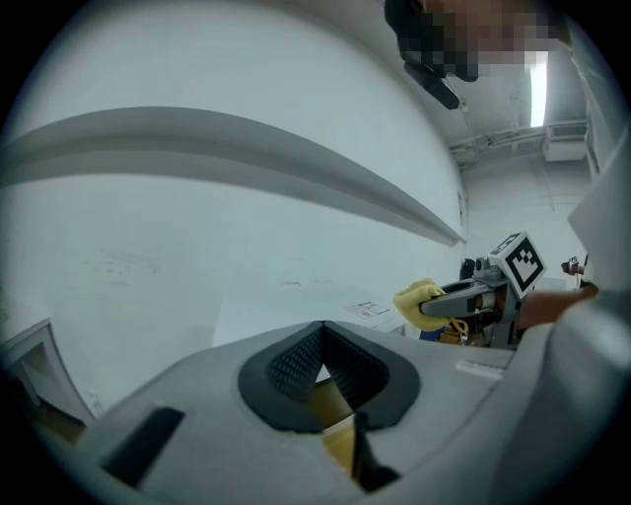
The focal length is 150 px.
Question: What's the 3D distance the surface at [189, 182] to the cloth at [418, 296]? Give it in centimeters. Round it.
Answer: roughly 68 cm

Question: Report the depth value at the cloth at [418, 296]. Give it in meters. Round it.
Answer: It's 0.19 m away.

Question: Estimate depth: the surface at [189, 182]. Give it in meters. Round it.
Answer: It's roughly 0.39 m from the lens.

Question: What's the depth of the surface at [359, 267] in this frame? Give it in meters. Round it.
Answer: It's about 0.77 m away.

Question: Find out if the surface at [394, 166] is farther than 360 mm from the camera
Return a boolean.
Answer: true

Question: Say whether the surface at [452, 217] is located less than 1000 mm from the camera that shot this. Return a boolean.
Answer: false

